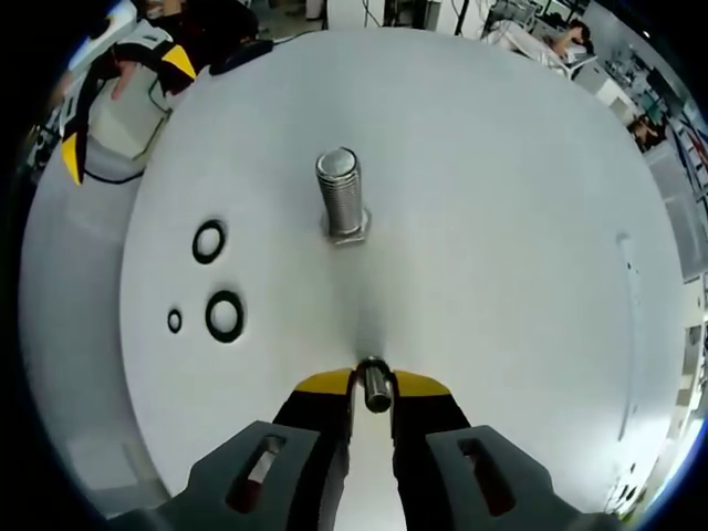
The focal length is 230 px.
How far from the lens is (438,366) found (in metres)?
0.133

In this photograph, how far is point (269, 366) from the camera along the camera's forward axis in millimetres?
132

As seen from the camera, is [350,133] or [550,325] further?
[350,133]

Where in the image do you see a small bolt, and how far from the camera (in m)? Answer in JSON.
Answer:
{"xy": [376, 386], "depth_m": 0.104}

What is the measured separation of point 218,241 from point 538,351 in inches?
10.07

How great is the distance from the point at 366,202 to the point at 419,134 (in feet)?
0.285

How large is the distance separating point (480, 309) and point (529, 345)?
0.176 feet

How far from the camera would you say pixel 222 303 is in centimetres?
14.1

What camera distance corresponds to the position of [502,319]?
0.140 m

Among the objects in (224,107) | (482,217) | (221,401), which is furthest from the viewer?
(224,107)

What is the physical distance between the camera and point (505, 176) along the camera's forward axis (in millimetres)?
168

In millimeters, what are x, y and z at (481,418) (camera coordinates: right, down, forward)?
(82, 104, 123)

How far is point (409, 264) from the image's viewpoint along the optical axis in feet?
0.487

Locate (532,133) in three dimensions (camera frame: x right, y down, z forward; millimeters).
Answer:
(200, -161, 187)

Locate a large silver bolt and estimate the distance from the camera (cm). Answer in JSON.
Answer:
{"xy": [340, 196], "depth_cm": 10.0}

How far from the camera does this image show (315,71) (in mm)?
204

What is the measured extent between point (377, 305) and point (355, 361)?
37 mm

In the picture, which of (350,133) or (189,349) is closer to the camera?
(189,349)

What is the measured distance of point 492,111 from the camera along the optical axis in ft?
0.628
